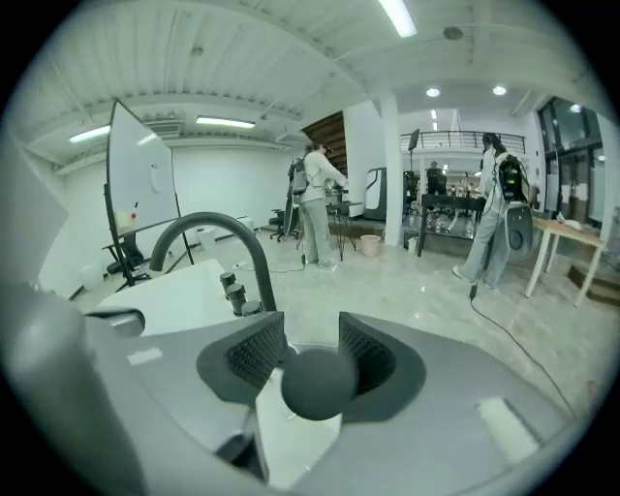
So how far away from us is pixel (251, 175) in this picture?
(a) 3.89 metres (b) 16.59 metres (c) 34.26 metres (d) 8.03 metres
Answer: a
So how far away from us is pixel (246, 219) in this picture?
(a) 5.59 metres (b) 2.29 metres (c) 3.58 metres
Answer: c
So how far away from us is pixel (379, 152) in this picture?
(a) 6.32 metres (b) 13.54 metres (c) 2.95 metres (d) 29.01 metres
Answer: c
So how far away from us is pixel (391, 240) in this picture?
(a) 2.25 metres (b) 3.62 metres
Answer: a
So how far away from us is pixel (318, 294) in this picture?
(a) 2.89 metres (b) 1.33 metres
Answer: b
